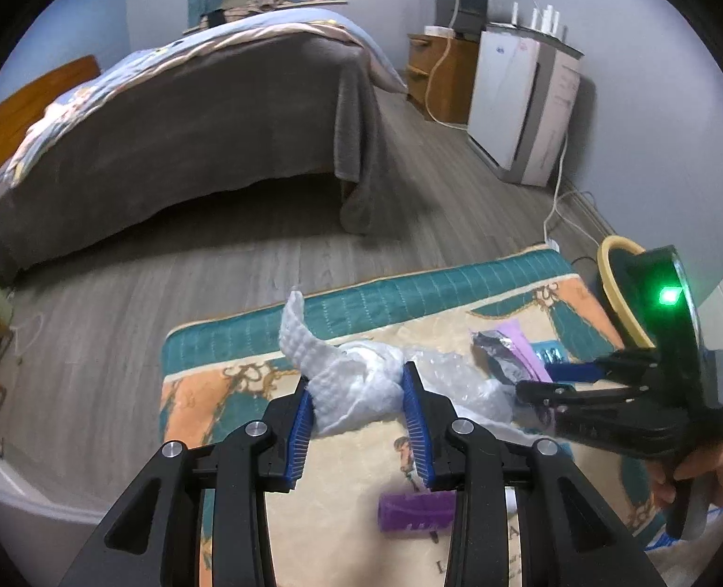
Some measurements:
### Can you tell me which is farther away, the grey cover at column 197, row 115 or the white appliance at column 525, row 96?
the white appliance

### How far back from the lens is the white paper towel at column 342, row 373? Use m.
0.104m

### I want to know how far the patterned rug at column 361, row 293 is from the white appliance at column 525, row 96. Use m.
0.894m

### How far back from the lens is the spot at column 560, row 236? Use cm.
73.2cm

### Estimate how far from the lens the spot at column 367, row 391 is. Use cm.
10.3cm

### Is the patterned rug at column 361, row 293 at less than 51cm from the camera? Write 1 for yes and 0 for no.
1

